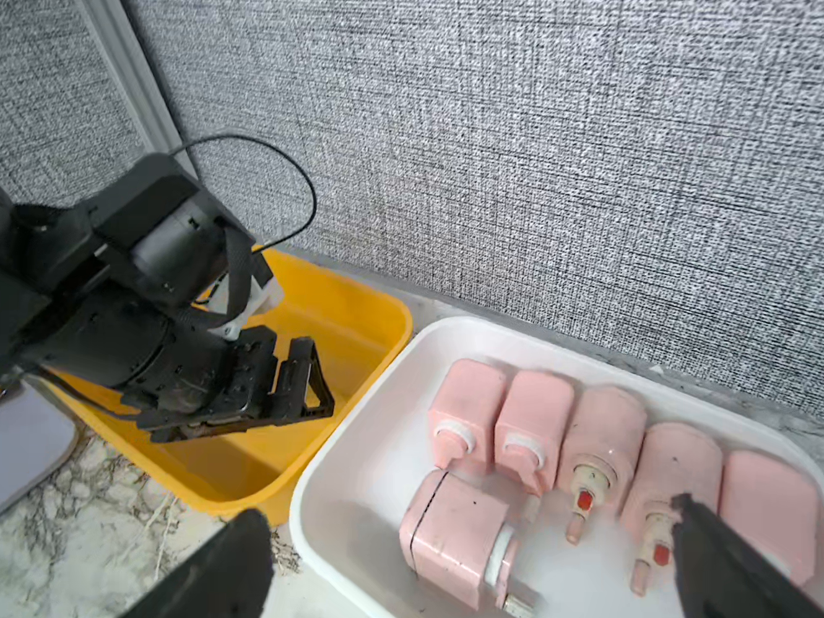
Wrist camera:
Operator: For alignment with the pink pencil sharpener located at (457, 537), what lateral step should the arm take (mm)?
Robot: 9mm to the left
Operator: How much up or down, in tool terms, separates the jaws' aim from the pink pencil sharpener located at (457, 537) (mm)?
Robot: 165mm down
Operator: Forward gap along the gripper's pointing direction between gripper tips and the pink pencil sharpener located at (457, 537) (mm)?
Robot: 116mm
